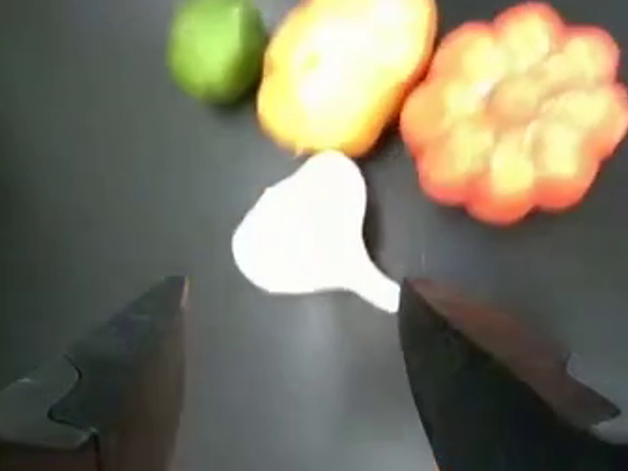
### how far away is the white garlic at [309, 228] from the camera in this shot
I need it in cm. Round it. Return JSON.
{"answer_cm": 25}

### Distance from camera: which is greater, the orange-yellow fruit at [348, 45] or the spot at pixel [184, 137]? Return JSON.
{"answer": "spot at pixel [184, 137]"}

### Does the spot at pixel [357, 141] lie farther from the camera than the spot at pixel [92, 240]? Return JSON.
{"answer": false}

